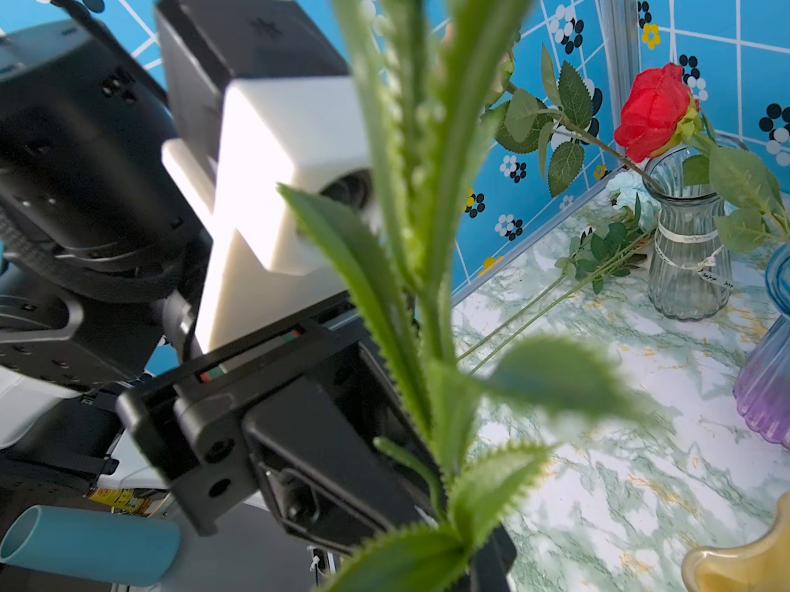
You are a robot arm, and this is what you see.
To grasp the red rose, what opening width is needed? Round it.
Answer: 5 cm
